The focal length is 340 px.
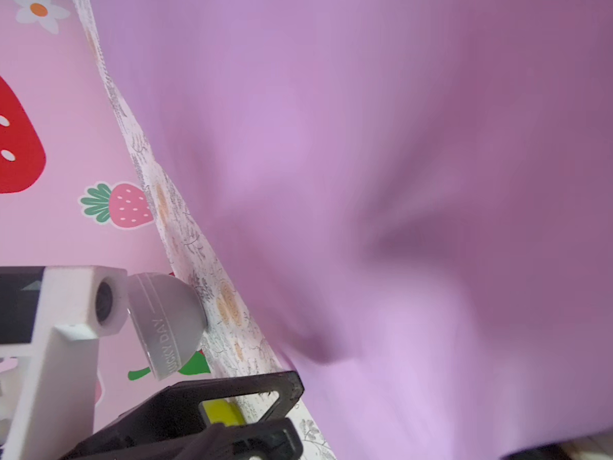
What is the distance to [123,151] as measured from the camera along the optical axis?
0.606 meters

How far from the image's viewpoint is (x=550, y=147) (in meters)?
0.061

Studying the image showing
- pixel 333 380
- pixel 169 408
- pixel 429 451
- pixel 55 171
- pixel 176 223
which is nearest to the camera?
pixel 429 451

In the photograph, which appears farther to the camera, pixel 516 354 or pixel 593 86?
pixel 516 354

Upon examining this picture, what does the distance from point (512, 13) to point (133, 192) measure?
61.9 cm

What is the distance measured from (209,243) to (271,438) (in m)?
0.205

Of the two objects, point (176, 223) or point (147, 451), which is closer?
point (147, 451)

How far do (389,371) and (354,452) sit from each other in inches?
3.12

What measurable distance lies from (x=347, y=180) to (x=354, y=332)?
0.065 meters

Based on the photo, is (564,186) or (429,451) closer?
(564,186)

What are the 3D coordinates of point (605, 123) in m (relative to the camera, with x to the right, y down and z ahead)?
(0.052, -0.018, 0.052)

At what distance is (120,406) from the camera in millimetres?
543

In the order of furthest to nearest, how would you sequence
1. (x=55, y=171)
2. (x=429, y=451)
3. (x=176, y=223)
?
1. (x=55, y=171)
2. (x=176, y=223)
3. (x=429, y=451)

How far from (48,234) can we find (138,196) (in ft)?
0.390

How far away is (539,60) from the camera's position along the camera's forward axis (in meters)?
0.059

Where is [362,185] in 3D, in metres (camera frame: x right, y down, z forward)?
(0.018, -0.013, 0.109)

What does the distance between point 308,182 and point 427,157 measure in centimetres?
5.5

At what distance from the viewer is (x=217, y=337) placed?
409mm

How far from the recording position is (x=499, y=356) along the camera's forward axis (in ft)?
0.274

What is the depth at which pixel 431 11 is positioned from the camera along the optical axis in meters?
0.073

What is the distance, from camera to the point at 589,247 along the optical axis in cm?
5.9

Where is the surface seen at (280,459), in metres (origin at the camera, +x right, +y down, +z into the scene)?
(-0.009, 0.083, 0.134)

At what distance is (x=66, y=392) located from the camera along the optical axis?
0.579 feet
